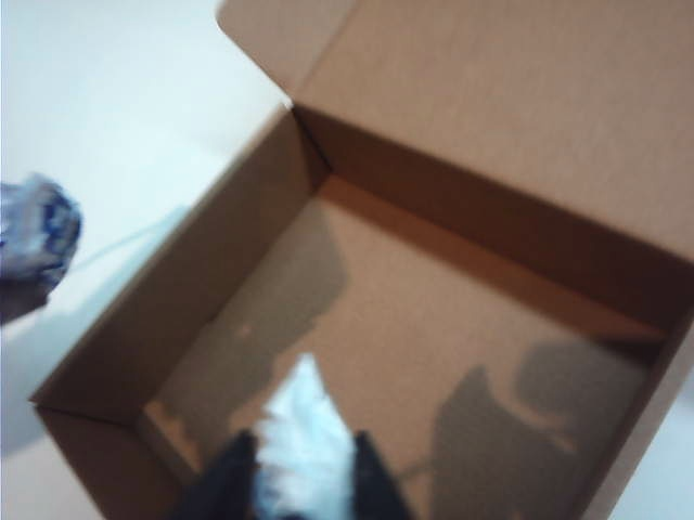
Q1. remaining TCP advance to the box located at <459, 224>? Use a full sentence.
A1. Measured along the approach axis, the fingertips are short of the box located at <459, 224> by 155 mm.

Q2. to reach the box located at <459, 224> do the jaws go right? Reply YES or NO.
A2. YES

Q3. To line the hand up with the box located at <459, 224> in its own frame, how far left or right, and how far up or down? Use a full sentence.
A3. Aligning the claw with the box located at <459, 224> in the end effector's frame takes 58 mm to the right and 31 mm down.

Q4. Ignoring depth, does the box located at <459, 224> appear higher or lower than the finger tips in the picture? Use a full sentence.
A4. In the picture, the box located at <459, 224> appears higher than the finger tips.

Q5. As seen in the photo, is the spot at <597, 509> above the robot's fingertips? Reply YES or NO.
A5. NO.

